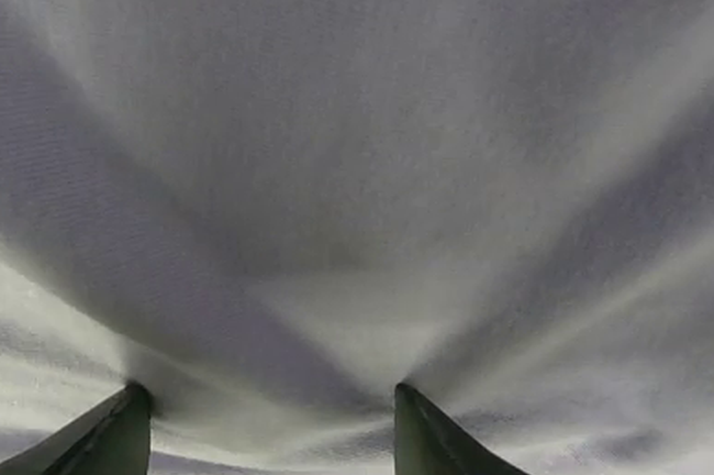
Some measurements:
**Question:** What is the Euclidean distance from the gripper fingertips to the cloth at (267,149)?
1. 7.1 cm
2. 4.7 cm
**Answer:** 1

